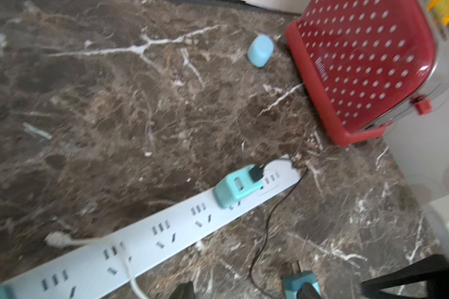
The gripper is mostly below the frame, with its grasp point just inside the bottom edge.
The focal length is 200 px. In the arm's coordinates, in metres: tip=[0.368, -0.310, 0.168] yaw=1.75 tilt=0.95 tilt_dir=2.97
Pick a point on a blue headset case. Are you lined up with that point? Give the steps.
Blue headset case: at (260, 50)
Where the gripper would land, going straight down: (182, 280)
Error right in the picture ≈ 0.092 m
Error up in the picture ≈ 0.353 m
Picture right, in the arm's axes = (cos(yaw), sin(yaw)) = (cos(1.75), sin(1.75)) = (-0.178, 0.984)
Picture up, in the arm's axes = (-sin(yaw), cos(yaw)) = (-0.984, -0.178)
Move = error right · picture right + error up · picture up = 0.092 · (-0.178, 0.984) + 0.353 · (-0.984, -0.178) = (-0.364, 0.028) m
New position = tip + move = (0.368, -0.310) + (-0.364, 0.028) = (0.004, -0.282) m
Distance to move = √((-0.364)² + 0.028²) = 0.365 m
Lined up (within 0.02 m)? 0.365 ≥ 0.02, so no
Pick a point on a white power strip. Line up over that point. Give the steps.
White power strip: at (145, 239)
Where the gripper would land, going straight down: (182, 280)
Error right in the picture ≈ -0.044 m
Error up in the picture ≈ 0.035 m
Picture right, in the arm's axes = (cos(yaw), sin(yaw)) = (cos(1.75), sin(1.75)) = (-0.178, 0.984)
Picture up, in the arm's axes = (-sin(yaw), cos(yaw)) = (-0.984, -0.178)
Move = error right · picture right + error up · picture up = -0.044 · (-0.178, 0.984) + 0.035 · (-0.984, -0.178) = (-0.027, -0.050) m
New position = tip + move = (0.368, -0.310) + (-0.027, -0.050) = (0.341, -0.360) m
Distance to move = √((-0.027)² + (-0.050)²) = 0.057 m
Lined up already (within 0.02 m)? 0.057 ≥ 0.02, so no
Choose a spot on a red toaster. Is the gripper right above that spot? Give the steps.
Red toaster: at (361, 69)
Where the gripper would land, going straight down: (182, 280)
Error right in the picture ≈ 0.233 m
Error up in the picture ≈ 0.293 m
Picture right, in the arm's axes = (cos(yaw), sin(yaw)) = (cos(1.75), sin(1.75)) = (-0.178, 0.984)
Picture up, in the arm's axes = (-sin(yaw), cos(yaw)) = (-0.984, -0.178)
Move = error right · picture right + error up · picture up = 0.233 · (-0.178, 0.984) + 0.293 · (-0.984, -0.178) = (-0.330, 0.177) m
New position = tip + move = (0.368, -0.310) + (-0.330, 0.177) = (0.038, -0.133) m
Distance to move = √((-0.330)² + 0.177²) = 0.374 m
Lined up (within 0.02 m)? 0.374 ≥ 0.02, so no
